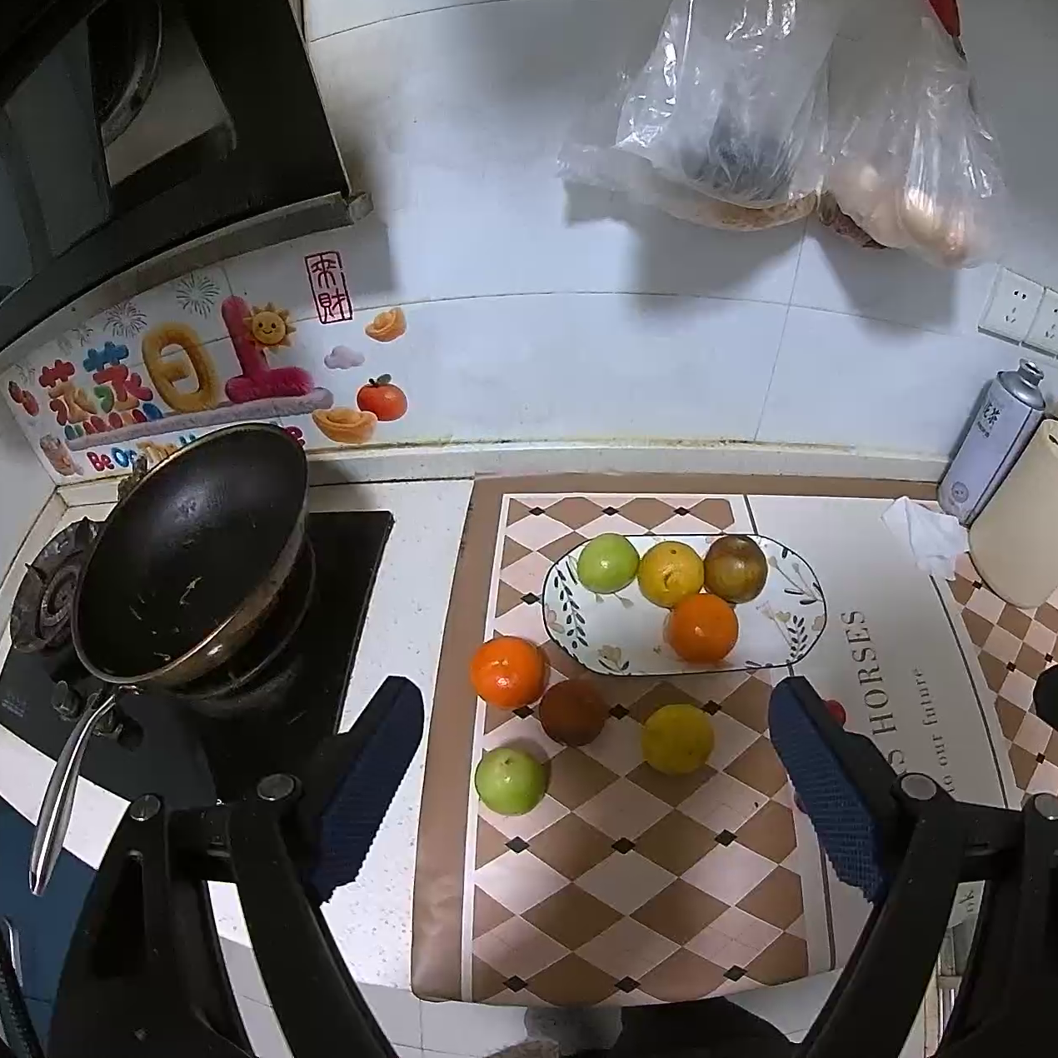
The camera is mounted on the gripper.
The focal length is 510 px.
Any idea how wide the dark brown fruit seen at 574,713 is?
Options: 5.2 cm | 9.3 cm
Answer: 5.2 cm
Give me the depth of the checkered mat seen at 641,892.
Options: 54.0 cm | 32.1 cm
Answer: 32.1 cm
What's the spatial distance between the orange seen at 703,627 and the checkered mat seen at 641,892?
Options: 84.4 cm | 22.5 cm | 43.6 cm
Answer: 22.5 cm
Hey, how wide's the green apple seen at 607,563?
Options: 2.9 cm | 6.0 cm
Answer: 6.0 cm
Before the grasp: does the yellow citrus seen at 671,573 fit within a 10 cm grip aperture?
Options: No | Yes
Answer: Yes
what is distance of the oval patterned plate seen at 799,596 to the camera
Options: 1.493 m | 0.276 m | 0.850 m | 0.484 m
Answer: 0.484 m
